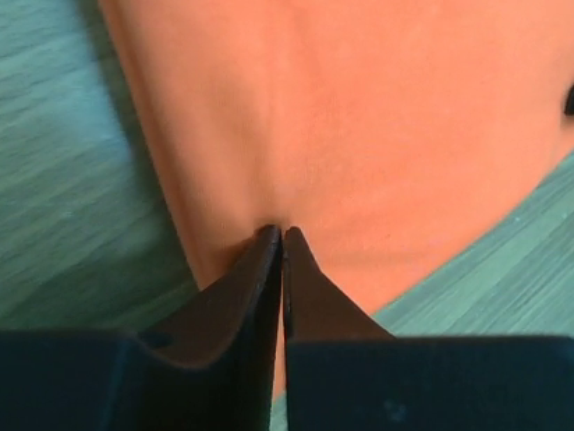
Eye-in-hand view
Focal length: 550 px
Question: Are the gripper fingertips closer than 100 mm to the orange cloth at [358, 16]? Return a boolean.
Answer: true

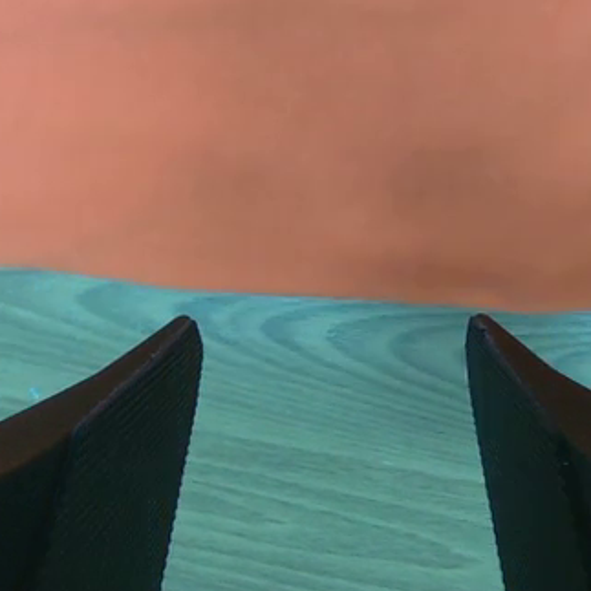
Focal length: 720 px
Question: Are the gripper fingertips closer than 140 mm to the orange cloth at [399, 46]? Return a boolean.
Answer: true

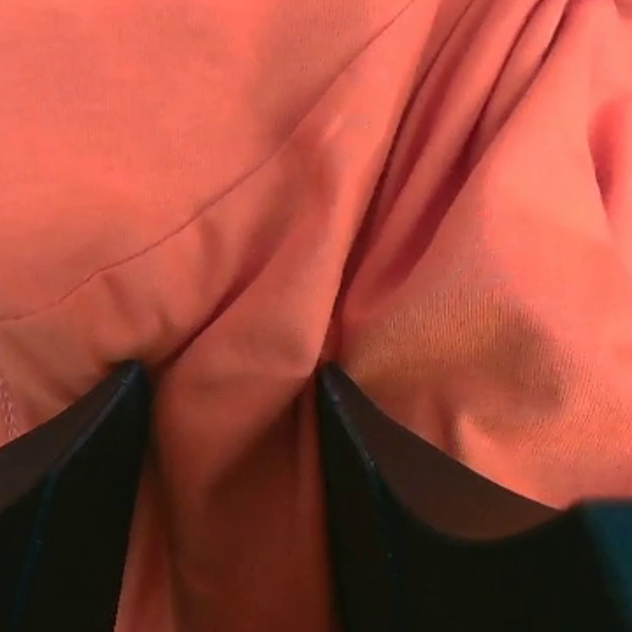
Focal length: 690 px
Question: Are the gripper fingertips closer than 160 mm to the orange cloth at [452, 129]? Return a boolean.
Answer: true

